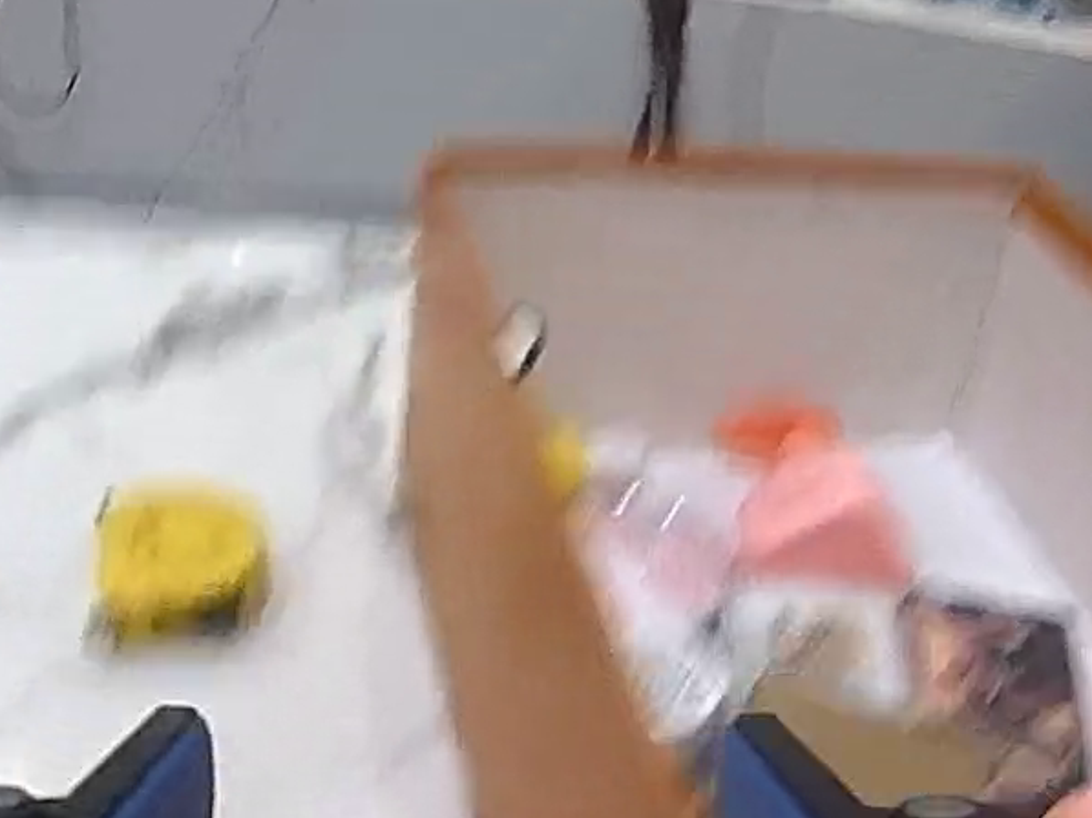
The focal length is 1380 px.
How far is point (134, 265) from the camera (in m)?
0.55
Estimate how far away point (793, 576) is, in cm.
36.7
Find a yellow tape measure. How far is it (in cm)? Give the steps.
Position in the image: (183, 561)
Edge pixels: (94, 565), (271, 565)
Apparent size = 271 - 94 = 177 px
Real size ≈ 5.0 cm
Distance = focal length * real size / apparent size = 1380 * 5.0 / 177 = 39.0 cm
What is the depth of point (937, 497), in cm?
45.7
